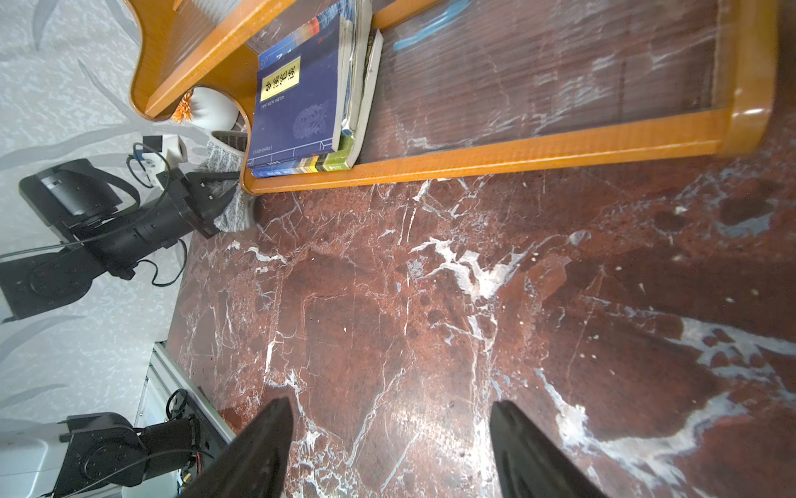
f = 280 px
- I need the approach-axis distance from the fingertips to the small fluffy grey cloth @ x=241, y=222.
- Roughly 35.7 centimeters.
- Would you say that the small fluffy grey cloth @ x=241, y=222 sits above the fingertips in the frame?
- Yes.
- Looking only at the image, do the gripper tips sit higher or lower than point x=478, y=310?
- The gripper tips are lower in the image.
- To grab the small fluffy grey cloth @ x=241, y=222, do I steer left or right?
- The answer is left.
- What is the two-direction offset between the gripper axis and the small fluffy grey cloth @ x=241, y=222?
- You'd move 24.2 centimeters to the left and 7.5 centimeters down.
